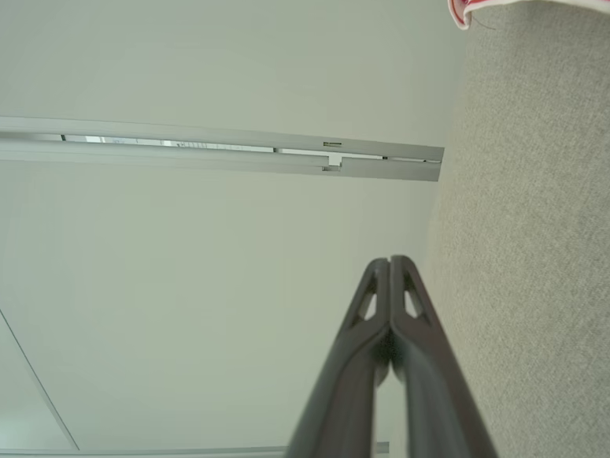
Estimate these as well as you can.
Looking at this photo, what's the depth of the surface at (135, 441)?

Roughly 1.160 m.

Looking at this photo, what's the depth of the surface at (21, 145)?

Roughly 0.745 m.

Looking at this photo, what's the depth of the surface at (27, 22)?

Roughly 0.656 m.

